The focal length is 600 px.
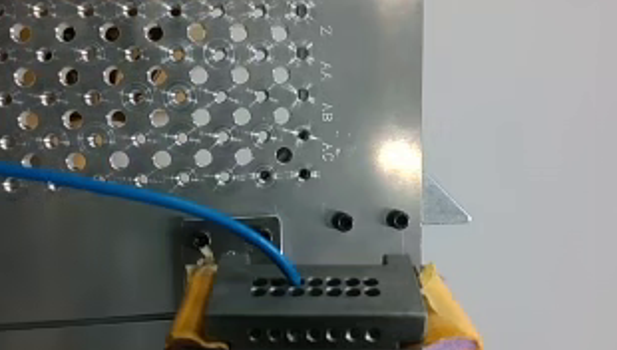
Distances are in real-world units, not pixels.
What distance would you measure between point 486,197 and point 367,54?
110mm

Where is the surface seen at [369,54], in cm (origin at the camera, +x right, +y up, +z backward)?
(3.0, 6.0, -30.3)

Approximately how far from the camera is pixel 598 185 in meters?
0.355

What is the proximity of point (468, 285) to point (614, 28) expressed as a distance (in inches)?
6.53

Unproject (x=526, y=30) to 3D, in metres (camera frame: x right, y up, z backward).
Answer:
(0.119, 0.079, -0.334)

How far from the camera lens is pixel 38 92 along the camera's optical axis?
28.3 cm

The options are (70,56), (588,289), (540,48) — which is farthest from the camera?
(588,289)

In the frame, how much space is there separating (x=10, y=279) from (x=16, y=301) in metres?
0.011

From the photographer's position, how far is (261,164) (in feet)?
0.985

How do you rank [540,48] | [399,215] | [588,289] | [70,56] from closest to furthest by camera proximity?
[70,56]
[399,215]
[540,48]
[588,289]

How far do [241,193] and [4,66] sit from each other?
124mm

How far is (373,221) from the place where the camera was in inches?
12.24

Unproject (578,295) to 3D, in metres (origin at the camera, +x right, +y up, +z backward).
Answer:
(0.164, -0.074, -0.365)

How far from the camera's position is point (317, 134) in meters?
0.303

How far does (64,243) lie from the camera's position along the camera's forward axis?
0.290 metres

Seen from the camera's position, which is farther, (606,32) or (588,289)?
(588,289)

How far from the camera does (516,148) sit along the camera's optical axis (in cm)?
34.2

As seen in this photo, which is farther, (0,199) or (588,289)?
(588,289)

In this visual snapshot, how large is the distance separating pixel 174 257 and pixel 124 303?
0.110 ft

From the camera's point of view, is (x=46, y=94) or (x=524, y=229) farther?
(x=524, y=229)

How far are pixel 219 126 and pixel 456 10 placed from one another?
14.1 centimetres

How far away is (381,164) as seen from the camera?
1.014 feet

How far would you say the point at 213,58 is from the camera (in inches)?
11.55
